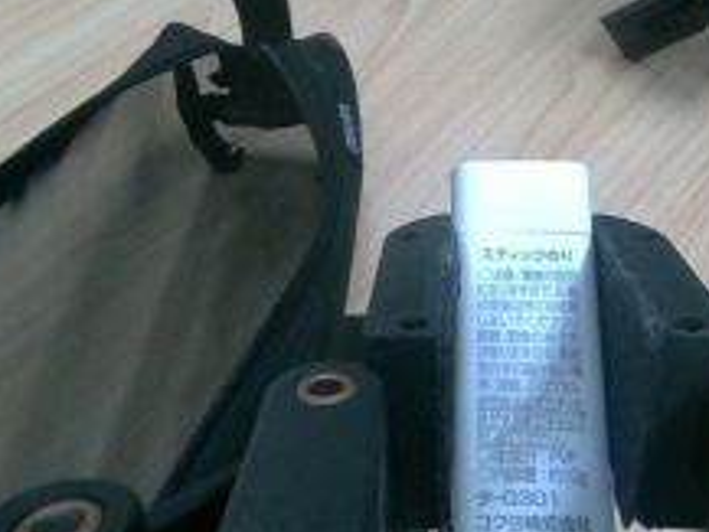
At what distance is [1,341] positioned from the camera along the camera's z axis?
24.9 cm

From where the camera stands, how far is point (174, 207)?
0.276 metres

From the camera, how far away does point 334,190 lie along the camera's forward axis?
17.2cm

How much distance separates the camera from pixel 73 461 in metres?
0.223

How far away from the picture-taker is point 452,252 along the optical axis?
0.324ft

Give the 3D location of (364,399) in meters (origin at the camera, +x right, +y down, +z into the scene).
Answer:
(0.001, 0.013, 0.072)

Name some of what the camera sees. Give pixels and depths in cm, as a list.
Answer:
- silver glue stick (524, 403): 8.9 cm
- black zip pouch (112, 272): 26.1 cm

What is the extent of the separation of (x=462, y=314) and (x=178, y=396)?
156 millimetres

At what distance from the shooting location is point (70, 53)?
331mm

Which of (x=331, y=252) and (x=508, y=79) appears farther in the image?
(x=508, y=79)

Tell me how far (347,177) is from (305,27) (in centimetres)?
17.0

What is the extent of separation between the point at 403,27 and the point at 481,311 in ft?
0.849

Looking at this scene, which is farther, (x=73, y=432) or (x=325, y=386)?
(x=73, y=432)

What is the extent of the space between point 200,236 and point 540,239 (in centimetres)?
18.5

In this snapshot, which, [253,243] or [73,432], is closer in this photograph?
[73,432]

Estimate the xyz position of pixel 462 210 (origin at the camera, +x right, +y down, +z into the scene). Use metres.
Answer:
(0.017, -0.008, 0.107)

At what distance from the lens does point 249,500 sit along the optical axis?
0.197 ft

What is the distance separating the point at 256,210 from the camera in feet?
0.891
